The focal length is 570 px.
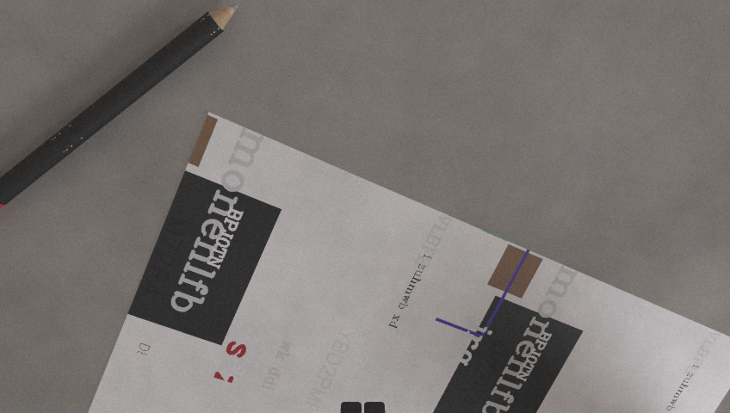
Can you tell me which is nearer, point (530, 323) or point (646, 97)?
point (646, 97)

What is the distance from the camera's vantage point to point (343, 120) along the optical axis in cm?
23.8

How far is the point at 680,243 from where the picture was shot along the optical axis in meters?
0.274

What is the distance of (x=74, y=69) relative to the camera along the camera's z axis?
219 mm

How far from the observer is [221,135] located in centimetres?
23.2

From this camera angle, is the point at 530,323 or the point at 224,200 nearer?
the point at 224,200

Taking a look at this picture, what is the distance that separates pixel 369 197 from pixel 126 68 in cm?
11.0

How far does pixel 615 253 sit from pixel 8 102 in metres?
0.269

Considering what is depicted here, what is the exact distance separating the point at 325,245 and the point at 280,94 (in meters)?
0.068

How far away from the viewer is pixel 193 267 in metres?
0.245

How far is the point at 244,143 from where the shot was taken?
0.769 ft

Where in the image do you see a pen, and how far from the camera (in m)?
(114, 102), 0.215 m

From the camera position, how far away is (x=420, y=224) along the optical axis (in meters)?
0.254

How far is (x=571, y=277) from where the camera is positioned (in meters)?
0.271

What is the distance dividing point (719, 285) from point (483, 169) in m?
0.140

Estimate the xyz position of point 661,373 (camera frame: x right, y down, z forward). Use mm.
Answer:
(153, 86, 293)

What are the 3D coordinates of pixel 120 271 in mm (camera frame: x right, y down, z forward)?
(-104, 28, 241)

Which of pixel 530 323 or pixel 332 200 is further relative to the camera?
pixel 530 323
